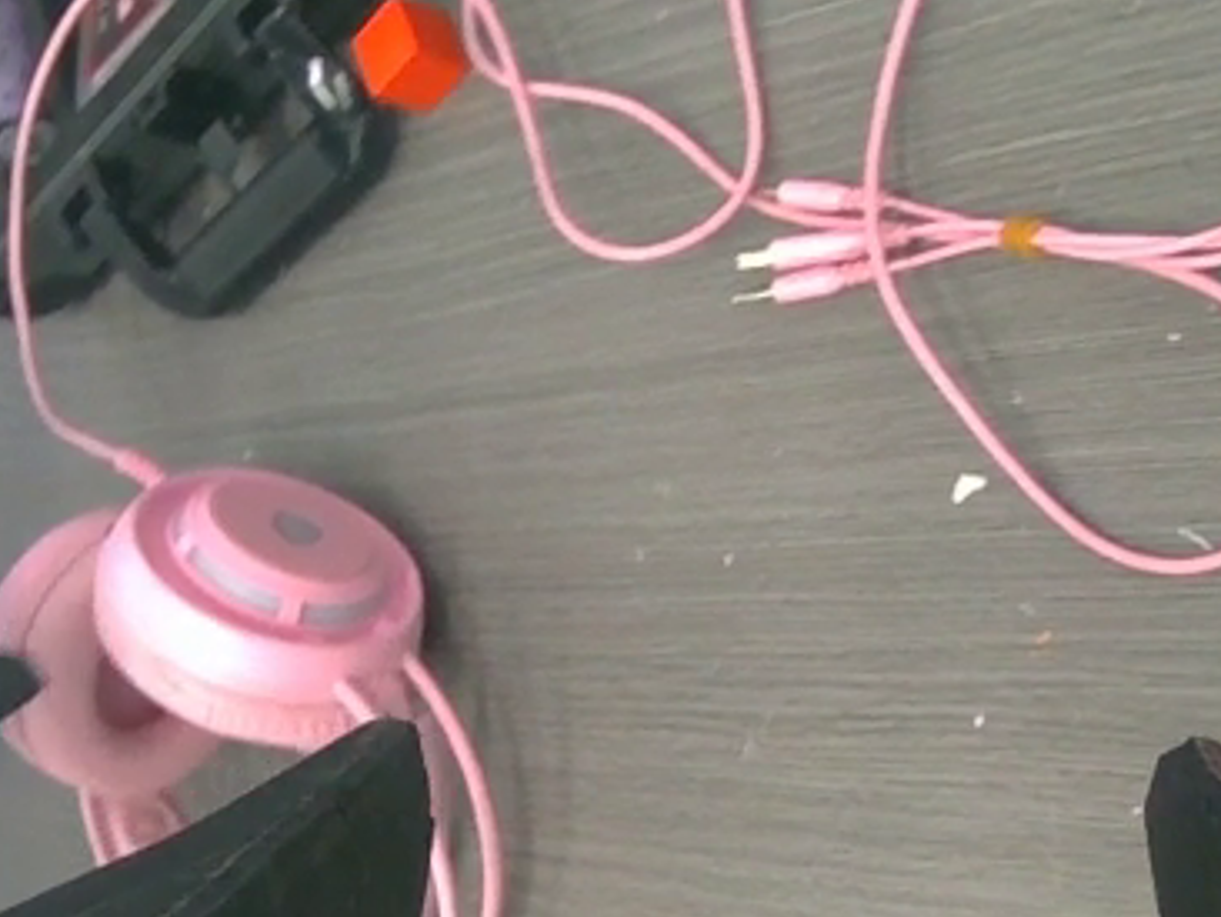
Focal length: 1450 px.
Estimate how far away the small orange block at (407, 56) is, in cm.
50.1
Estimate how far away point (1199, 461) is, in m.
0.359
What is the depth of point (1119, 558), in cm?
36.8
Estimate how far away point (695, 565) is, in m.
0.445
